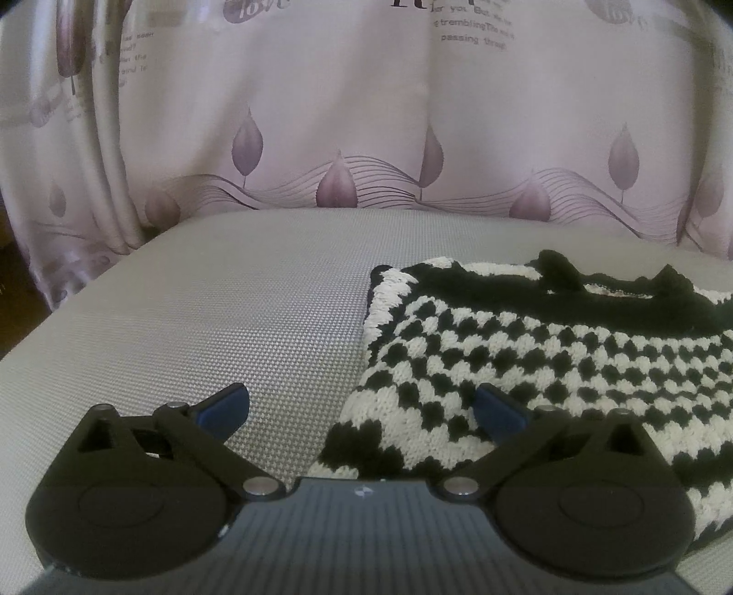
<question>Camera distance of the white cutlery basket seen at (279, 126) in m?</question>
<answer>I can't find the white cutlery basket in this picture.</answer>
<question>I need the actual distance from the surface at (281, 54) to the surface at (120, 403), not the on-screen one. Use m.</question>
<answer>Around 0.428 meters.</answer>
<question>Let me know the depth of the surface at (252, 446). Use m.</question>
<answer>Around 0.151 meters.</answer>
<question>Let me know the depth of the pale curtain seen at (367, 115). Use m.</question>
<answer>Around 0.377 meters.</answer>
